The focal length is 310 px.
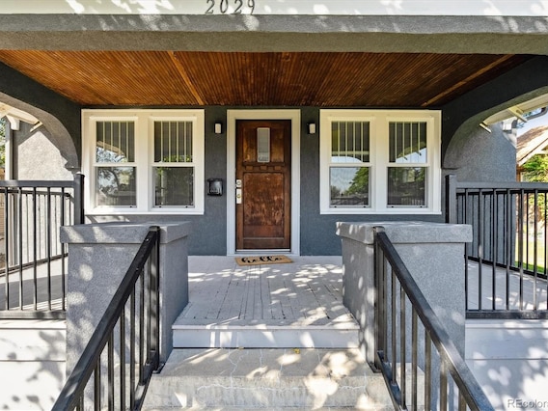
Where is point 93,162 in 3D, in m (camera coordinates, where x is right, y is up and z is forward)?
(-3.01, 0.71, 5.01)

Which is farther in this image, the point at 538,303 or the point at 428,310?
the point at 538,303

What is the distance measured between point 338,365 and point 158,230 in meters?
1.54

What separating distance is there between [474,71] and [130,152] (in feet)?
16.4

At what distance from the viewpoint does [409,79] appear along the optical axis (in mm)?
4058

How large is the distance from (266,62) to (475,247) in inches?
182

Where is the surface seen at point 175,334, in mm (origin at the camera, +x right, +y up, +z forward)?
(-743, -965, 2291)

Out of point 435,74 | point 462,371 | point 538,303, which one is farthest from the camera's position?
point 435,74

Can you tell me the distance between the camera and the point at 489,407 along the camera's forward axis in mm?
1174

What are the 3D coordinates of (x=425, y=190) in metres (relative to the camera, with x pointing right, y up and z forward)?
(2.57, 0.25, 5.39)

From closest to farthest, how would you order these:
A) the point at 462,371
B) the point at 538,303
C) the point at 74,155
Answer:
1. the point at 462,371
2. the point at 538,303
3. the point at 74,155

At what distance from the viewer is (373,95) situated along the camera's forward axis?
470cm

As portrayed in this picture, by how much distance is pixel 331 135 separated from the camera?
5236mm

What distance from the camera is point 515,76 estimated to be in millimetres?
3780

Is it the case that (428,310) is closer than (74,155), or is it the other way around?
(428,310)

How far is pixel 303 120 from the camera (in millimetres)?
5163

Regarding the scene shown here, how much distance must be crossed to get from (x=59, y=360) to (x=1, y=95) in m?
3.14

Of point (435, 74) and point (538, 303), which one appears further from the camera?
point (435, 74)

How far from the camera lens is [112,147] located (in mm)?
5082

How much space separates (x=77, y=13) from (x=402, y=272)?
2997 mm

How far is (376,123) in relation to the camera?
17.2ft

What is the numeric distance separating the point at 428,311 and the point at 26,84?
16.3 feet

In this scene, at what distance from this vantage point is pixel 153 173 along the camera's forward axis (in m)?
5.13
